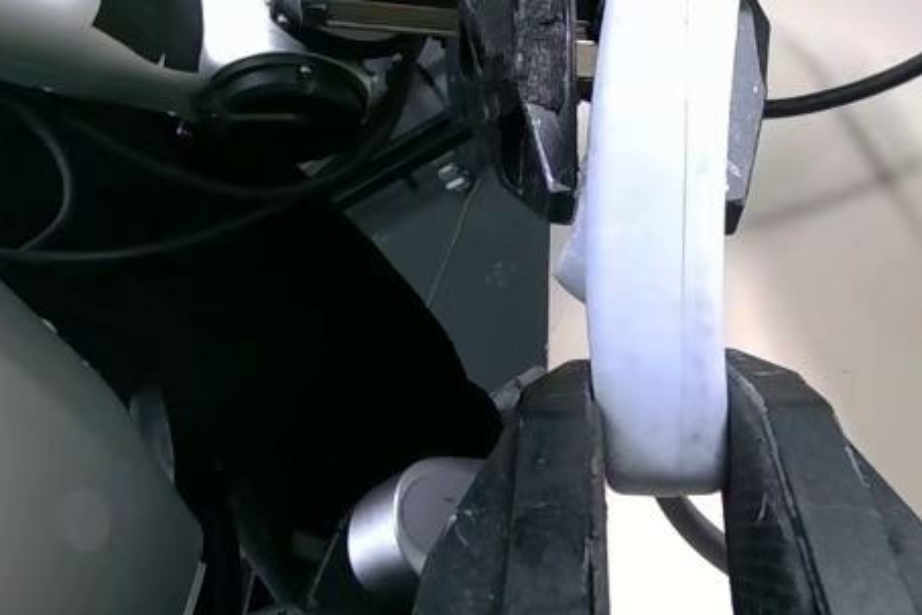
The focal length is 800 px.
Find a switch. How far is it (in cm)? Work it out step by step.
Position in the image: (656, 208)
Opposite edges: (583, 219), (723, 225)
Size in the image = √((723 - 583)² + (225 - 219)²) = 140 px
Physical size ≈ 1.5 cm
Distance = focal length · physical size / size in the image = 800 · 1.5 / 140 = 8.6 cm
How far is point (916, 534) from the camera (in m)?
0.067
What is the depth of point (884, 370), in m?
0.222
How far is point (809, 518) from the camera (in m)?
0.066
